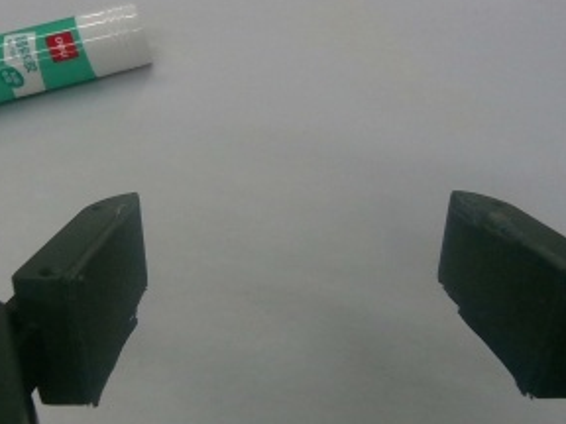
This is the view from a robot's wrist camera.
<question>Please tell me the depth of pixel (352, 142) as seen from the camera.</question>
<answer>Roughly 16.8 centimeters from the viewpoint.</answer>
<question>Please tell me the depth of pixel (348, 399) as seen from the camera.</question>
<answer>Roughly 12.1 centimeters from the viewpoint.</answer>
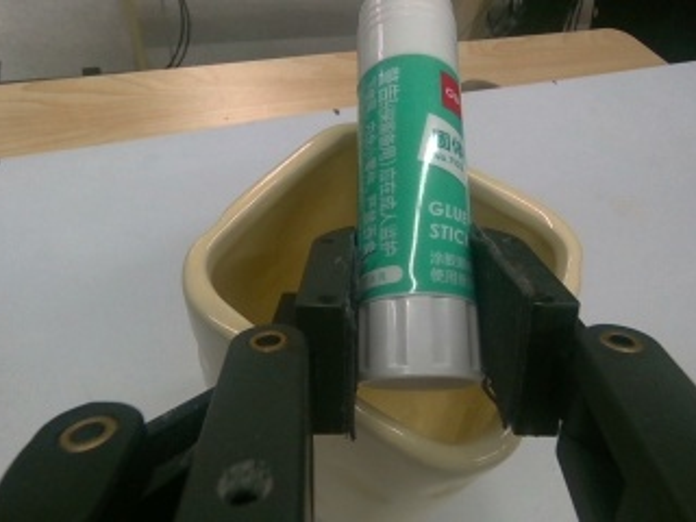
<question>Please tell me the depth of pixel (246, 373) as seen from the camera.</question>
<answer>Roughly 6.4 centimeters from the viewpoint.</answer>
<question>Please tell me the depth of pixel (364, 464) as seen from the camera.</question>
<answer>Roughly 8.5 centimeters from the viewpoint.</answer>
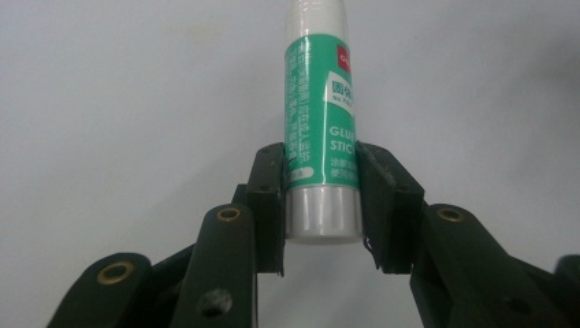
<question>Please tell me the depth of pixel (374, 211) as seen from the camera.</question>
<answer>Roughly 7.8 centimeters from the viewpoint.</answer>
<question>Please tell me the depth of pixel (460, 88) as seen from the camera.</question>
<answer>Roughly 18.5 centimeters from the viewpoint.</answer>
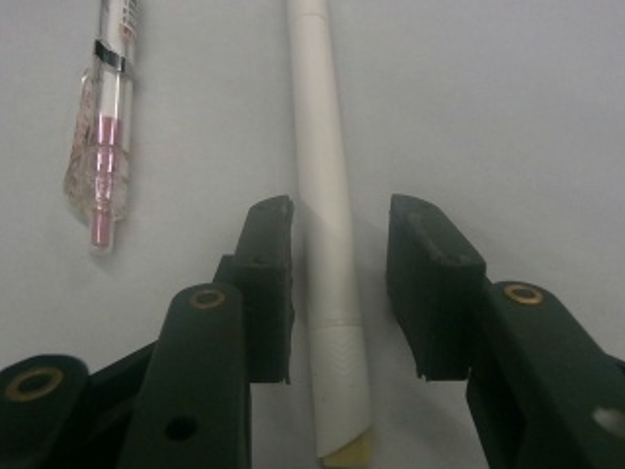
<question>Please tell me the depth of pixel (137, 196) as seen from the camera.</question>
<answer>Roughly 11.7 centimeters from the viewpoint.</answer>
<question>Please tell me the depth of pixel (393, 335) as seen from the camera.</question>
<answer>Roughly 10.4 centimeters from the viewpoint.</answer>
